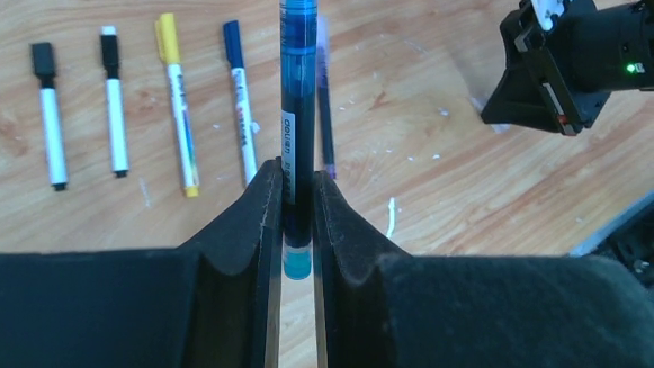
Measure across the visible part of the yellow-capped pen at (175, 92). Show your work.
True size ≈ 14.1 cm
Edge pixels: (163, 14), (191, 197)
Apparent size = √((191 − 163)² + (197 − 14)²) = 185 px
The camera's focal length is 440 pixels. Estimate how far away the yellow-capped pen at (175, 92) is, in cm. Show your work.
Depth = focal length × true size ÷ apparent size = 440 × 14.1 ÷ 185 = 33.5 cm
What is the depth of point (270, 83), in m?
0.360
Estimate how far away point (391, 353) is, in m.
0.033
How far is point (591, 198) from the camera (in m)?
0.432
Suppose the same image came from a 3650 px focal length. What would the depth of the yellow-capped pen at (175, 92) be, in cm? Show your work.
Depth = focal length × true size ÷ apparent size = 3650 × 14.1 ÷ 185 = 278.2 cm
